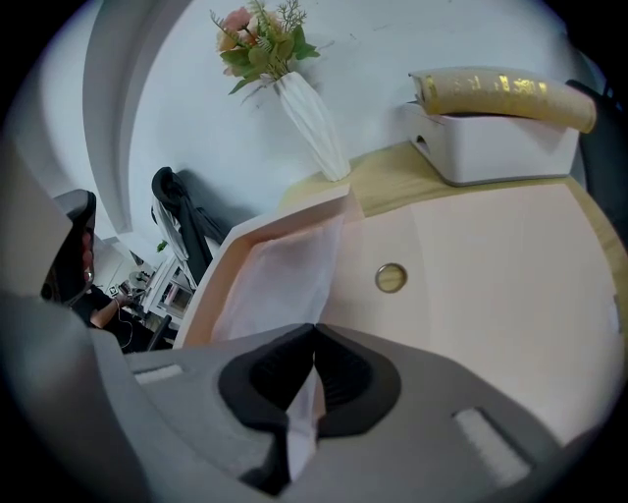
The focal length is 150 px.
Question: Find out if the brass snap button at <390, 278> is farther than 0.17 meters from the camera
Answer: No

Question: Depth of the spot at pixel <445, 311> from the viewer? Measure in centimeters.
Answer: Approximately 9 centimeters

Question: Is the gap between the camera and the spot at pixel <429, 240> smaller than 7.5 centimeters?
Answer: No

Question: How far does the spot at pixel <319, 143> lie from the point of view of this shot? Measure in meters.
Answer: Approximately 0.23 meters

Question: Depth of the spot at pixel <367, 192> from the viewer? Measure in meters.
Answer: Approximately 0.23 meters

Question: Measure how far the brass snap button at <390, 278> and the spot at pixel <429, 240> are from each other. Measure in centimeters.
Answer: Approximately 6 centimeters

